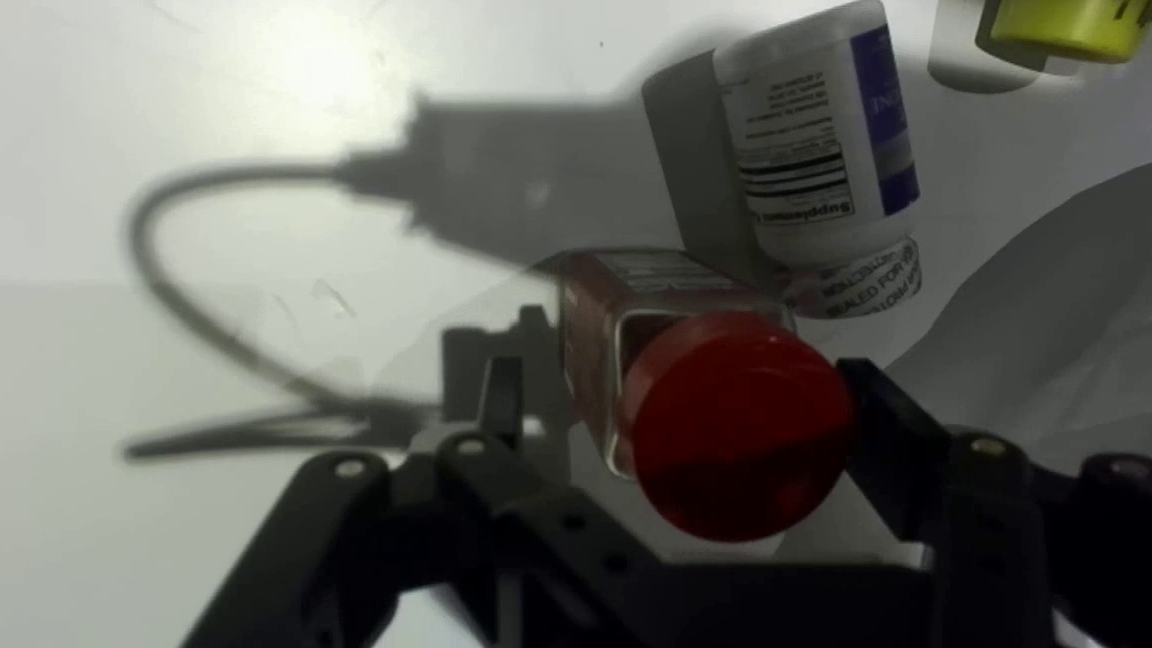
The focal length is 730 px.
The white supplement bottle is how far from the camera in cm?
Answer: 19.5 cm
Along its longest axis, how long is the white supplement bottle in cm?
Answer: 8.5 cm
